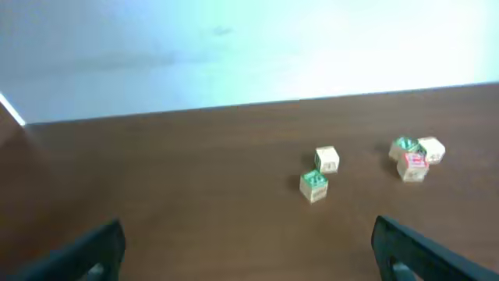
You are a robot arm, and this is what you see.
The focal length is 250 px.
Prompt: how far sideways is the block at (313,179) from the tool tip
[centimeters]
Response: right 9.2

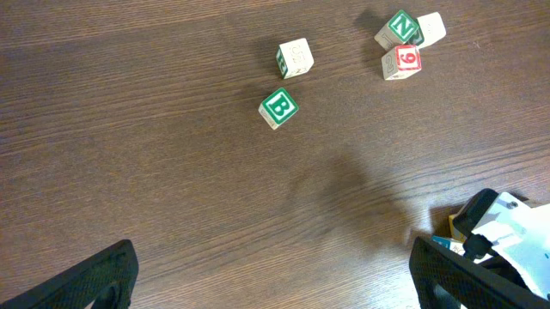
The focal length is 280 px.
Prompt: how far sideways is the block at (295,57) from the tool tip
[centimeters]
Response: right 2.1

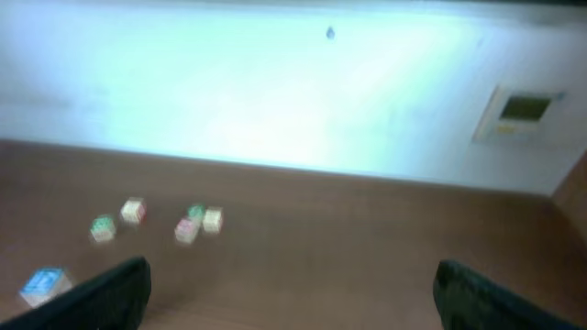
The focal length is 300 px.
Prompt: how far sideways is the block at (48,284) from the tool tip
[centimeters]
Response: left 27.3

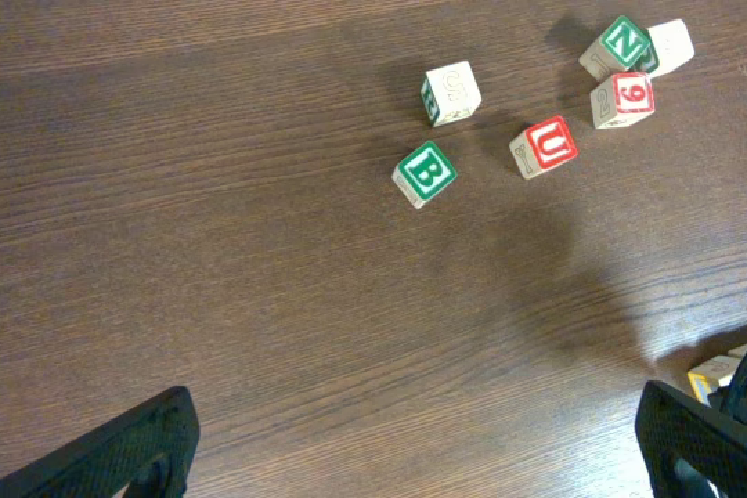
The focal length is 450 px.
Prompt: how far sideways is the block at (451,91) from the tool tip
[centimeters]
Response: right 2.1

